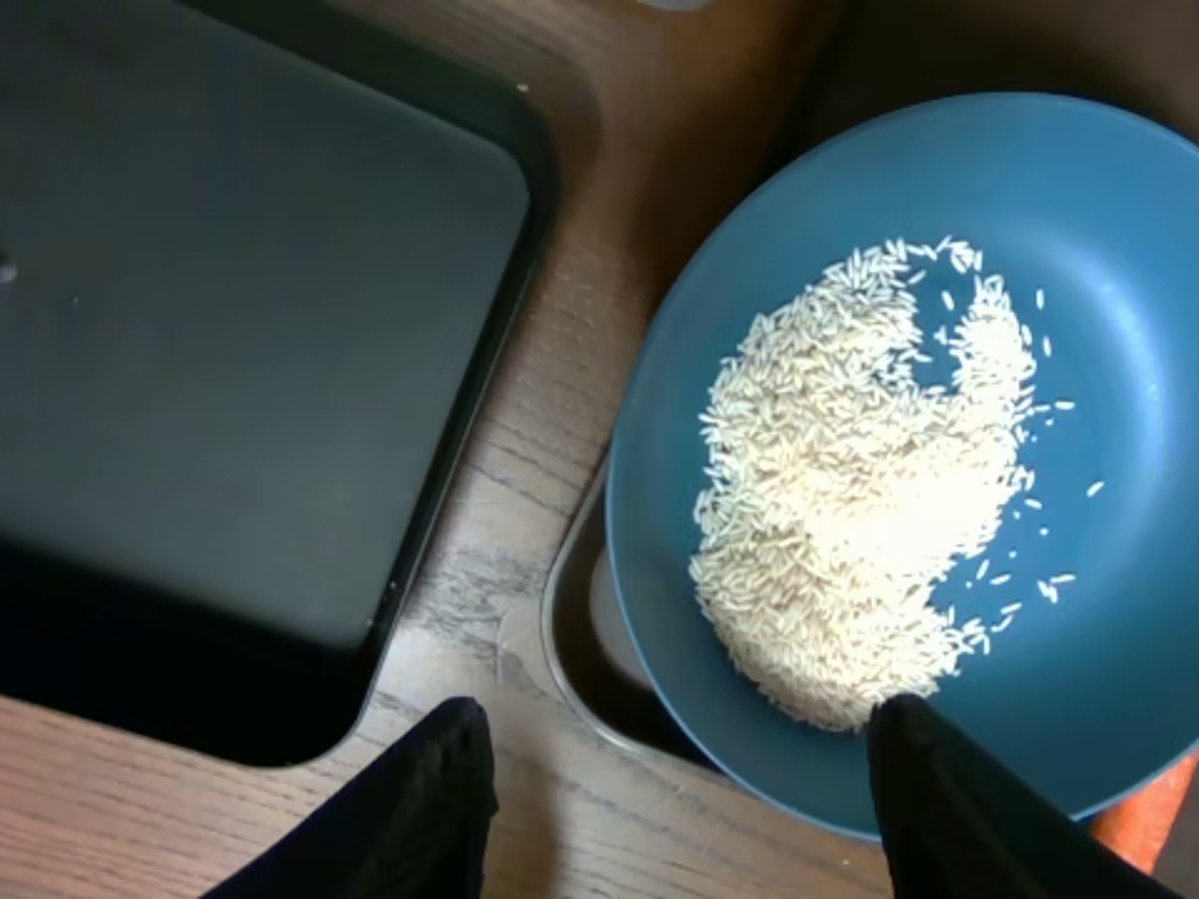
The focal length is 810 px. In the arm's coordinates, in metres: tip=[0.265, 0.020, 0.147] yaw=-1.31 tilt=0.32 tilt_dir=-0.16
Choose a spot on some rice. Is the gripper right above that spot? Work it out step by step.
Rice: pixel (863, 473)
Spot straight below the gripper: (621, 516)
Gap right in the image ≈ 0.075 m
Gap up in the image ≈ 0.002 m
Image right, in the arm's axes = (cos(yaw), sin(yaw)) = (cos(-1.31), sin(-1.31)) = (0.258, -0.966)
Image up, in the arm's axes = (-sin(yaw), cos(yaw)) = (0.966, 0.258)
Move = gap right · image right + gap up · image up = 0.075 · (0.258, -0.966) + 0.002 · (0.966, 0.258) = (0.021, -0.072) m
Goal = tip + move = (0.265, 0.020) + (0.021, -0.072) = (0.286, -0.052) m
Distance to move = √(0.021² + (-0.072)²) = 0.075 m
Lined up (within 0.02 m)? 0.075 ≥ 0.02, so no
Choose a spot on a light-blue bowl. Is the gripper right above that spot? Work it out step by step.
Light-blue bowl: pixel (1112, 221)
Spot straight below the gripper: (621, 516)
Gap right in the image ≈ 0.137 m
Gap up in the image ≈ 0.076 m
Image right, in the arm's axes = (cos(yaw), sin(yaw)) = (cos(-1.31), sin(-1.31)) = (0.258, -0.966)
Image up, in the arm's axes = (-sin(yaw), cos(yaw)) = (0.966, 0.258)
Move = gap right · image right + gap up · image up = 0.137 · (0.258, -0.966) + 0.076 · (0.966, 0.258) = (0.109, -0.113) m
Goal = tip + move = (0.265, 0.020) + (0.109, -0.113) = (0.374, -0.093) m
Distance to move = √(0.109² + (-0.113)²) = 0.157 m
Lined up (within 0.02 m)? 0.157 ≥ 0.02, so no
